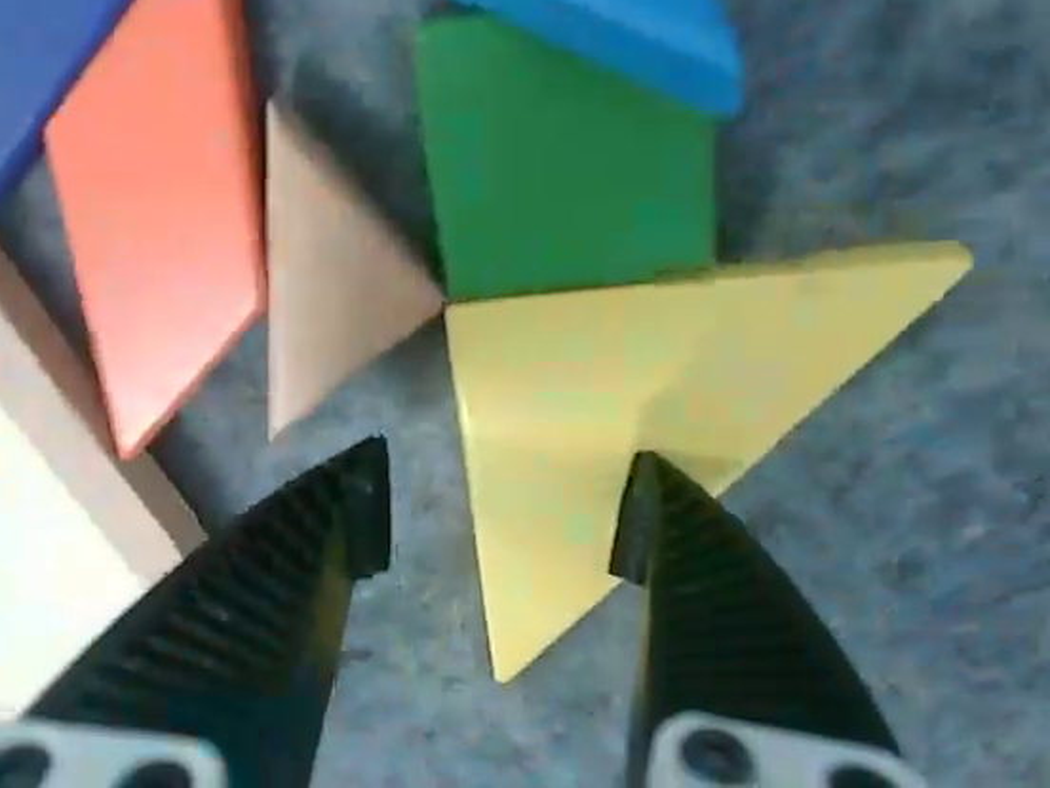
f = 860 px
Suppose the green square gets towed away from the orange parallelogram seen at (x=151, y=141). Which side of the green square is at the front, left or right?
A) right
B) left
A)
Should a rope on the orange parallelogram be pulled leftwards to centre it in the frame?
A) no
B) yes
A)
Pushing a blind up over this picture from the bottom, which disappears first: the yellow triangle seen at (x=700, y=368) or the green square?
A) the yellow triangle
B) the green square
A)
